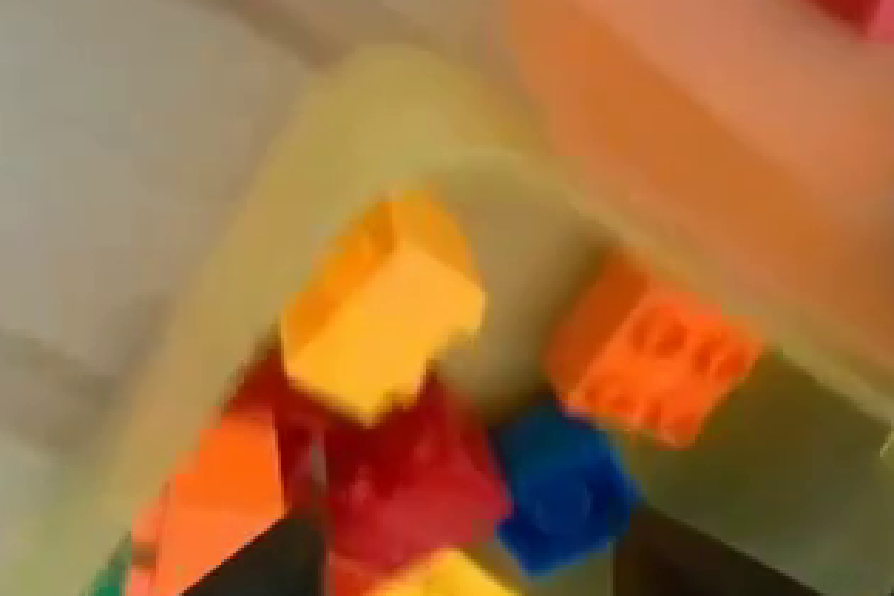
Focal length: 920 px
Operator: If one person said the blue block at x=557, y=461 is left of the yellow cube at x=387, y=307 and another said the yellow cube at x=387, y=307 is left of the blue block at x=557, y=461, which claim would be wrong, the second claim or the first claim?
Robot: The first claim
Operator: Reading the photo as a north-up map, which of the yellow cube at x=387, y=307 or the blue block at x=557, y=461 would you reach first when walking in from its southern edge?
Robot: The blue block
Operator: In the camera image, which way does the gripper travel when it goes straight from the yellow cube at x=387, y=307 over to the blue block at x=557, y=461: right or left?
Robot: Right
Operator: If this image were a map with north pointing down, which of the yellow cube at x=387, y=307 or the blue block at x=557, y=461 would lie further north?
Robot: The blue block
